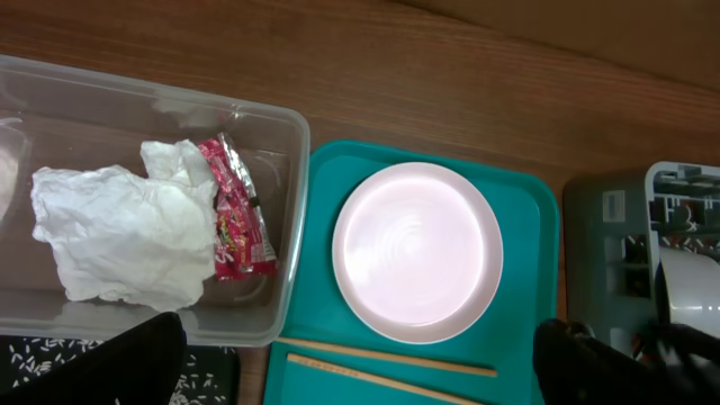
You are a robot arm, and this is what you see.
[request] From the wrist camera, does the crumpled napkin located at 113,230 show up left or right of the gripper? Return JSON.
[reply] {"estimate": "left"}
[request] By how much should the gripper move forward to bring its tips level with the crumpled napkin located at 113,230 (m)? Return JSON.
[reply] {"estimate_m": 0.21}
